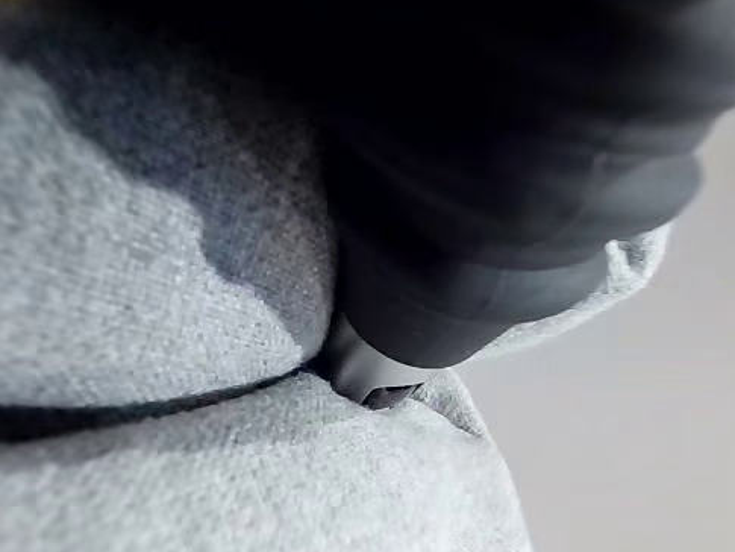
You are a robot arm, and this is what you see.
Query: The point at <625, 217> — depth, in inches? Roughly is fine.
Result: 3 in.
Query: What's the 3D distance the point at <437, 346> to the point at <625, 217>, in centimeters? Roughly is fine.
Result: 3 cm.
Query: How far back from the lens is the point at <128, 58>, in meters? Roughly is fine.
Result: 0.06 m.
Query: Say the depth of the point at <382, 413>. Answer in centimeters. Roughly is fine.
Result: 9 cm.
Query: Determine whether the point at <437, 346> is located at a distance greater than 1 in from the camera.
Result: Yes.
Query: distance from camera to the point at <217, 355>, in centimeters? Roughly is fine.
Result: 7 cm.
